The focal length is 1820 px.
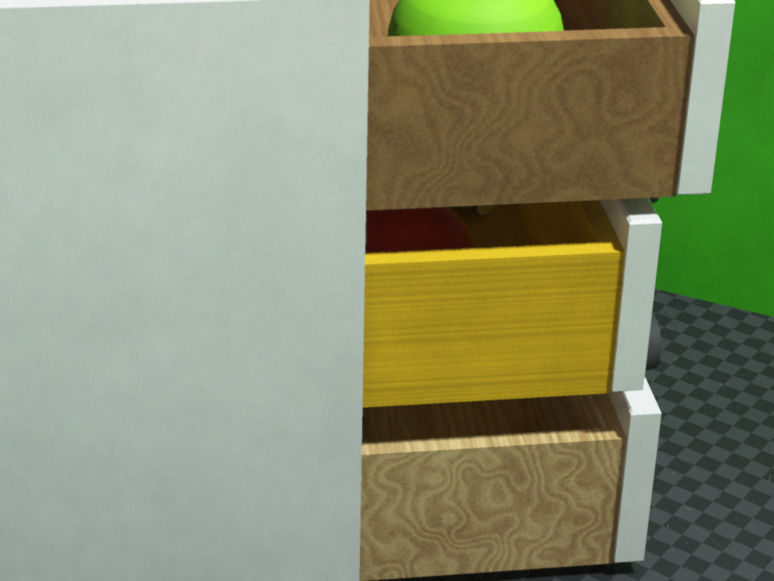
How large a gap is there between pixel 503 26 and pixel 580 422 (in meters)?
0.18

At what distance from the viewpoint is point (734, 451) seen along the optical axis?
81.8 cm

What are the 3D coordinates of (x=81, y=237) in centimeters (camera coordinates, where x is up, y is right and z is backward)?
(1.8, -10.4, -61.6)

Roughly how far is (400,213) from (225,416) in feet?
0.33

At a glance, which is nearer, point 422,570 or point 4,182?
point 4,182

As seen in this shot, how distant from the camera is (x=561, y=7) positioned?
2.569 feet

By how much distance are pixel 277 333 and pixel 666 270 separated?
337 mm

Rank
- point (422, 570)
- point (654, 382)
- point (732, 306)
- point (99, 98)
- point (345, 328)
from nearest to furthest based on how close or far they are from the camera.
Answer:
point (99, 98) → point (345, 328) → point (422, 570) → point (654, 382) → point (732, 306)

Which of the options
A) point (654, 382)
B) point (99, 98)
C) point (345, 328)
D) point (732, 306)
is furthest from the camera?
point (732, 306)

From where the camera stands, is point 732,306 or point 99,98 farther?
point 732,306

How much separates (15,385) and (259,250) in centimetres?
10.1

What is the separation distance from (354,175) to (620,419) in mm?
167

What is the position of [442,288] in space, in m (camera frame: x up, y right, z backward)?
(0.001, 0.020, -0.660)

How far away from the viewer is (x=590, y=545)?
28.84 inches

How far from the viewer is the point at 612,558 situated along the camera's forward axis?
737mm

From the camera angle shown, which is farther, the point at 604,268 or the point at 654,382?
the point at 654,382

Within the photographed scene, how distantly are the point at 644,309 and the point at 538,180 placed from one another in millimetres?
70

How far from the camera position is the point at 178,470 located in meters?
0.67

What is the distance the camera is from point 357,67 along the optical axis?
1.961 feet

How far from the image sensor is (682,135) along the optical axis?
0.64 meters

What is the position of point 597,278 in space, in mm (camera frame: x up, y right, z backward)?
(5, 77, -667)

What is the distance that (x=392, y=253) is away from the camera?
0.66m

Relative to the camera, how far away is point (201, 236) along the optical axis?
2.042ft
